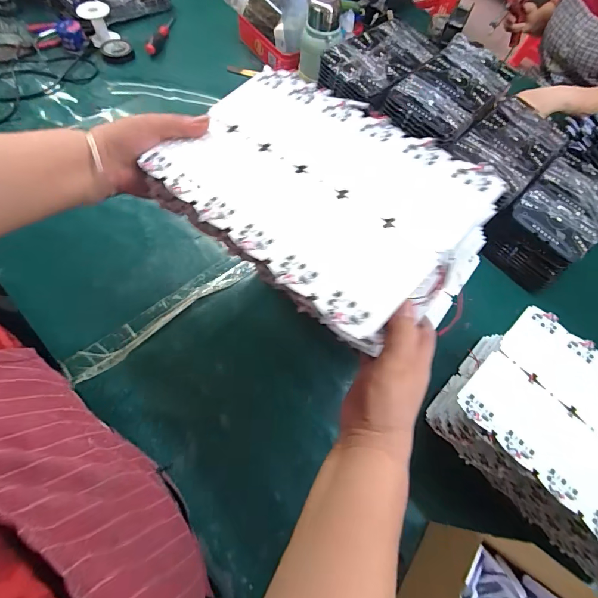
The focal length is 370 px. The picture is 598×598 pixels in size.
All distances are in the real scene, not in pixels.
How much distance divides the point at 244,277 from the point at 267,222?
32.1cm

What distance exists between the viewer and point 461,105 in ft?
2.04

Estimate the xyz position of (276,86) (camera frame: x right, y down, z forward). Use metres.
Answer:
(-0.025, -0.241, 0.408)

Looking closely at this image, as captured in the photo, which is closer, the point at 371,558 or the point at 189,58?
the point at 371,558

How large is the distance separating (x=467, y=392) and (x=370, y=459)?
184mm

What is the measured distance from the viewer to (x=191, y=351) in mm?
571

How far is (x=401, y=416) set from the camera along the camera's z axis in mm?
280

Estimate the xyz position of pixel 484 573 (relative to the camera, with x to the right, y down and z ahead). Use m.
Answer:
(0.199, 0.294, 0.392)

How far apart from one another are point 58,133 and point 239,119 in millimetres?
175

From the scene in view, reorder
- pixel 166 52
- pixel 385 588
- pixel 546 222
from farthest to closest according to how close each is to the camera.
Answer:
pixel 166 52
pixel 546 222
pixel 385 588

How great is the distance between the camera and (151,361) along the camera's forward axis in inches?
21.84

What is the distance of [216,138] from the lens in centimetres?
38.4

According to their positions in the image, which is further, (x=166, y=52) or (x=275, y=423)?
(x=166, y=52)

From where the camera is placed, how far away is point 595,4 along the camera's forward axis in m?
0.85

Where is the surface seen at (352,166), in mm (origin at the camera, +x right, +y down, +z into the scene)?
(49, -122, 329)

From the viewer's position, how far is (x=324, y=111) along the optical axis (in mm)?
373

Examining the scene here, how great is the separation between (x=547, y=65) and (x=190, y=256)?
1.13m

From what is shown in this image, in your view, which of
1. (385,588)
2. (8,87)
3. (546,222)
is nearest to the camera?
(385,588)

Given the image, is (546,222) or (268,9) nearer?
(546,222)

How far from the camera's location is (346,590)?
23.0 cm

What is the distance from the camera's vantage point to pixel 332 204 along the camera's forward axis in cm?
31.3

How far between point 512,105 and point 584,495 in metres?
0.66

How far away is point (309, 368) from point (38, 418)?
1.262 ft
